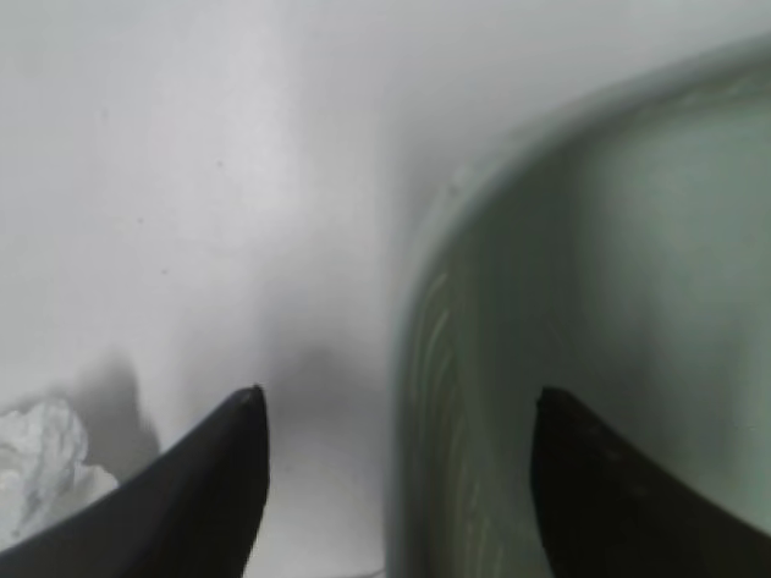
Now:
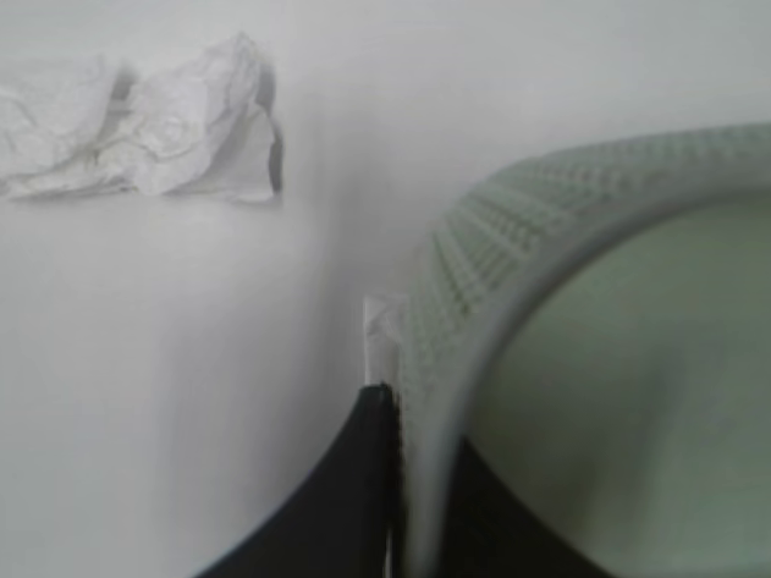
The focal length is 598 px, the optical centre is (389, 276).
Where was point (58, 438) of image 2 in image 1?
out of view
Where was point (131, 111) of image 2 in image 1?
out of view
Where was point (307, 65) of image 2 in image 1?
[163, 371]
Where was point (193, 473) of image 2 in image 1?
out of view
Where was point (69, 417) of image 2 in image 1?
out of view
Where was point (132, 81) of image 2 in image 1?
out of view
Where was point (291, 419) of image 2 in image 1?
out of view
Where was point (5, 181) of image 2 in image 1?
out of view
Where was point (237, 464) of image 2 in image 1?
out of view
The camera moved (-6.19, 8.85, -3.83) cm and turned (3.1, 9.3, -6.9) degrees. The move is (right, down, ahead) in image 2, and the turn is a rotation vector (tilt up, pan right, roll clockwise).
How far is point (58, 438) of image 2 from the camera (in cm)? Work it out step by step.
Same point in image 1: out of view, so can't triangulate
Depth by eye ≈ 18.9 cm
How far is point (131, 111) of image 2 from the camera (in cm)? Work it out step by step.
Same point in image 1: out of view, so can't triangulate
Depth by eye ≈ 17.0 cm
